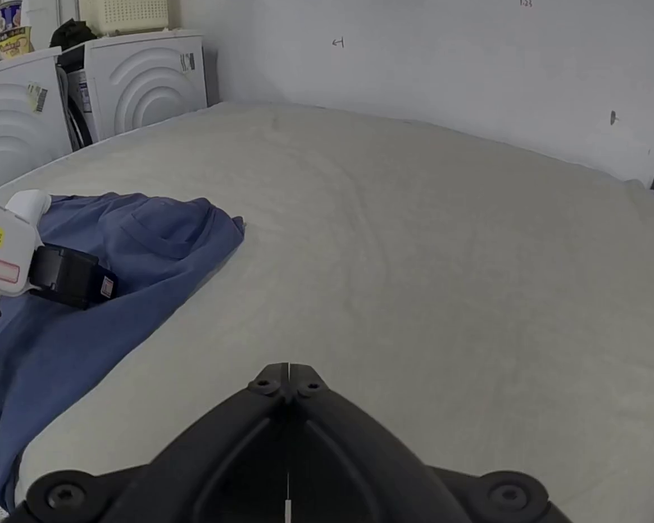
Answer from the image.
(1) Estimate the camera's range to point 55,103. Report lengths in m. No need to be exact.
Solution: 0.66
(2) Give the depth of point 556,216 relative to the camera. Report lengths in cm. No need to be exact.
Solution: 46
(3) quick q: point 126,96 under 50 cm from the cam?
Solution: No
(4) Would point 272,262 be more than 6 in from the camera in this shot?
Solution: Yes
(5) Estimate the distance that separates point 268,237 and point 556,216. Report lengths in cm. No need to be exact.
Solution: 47
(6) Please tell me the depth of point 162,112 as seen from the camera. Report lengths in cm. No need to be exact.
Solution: 105
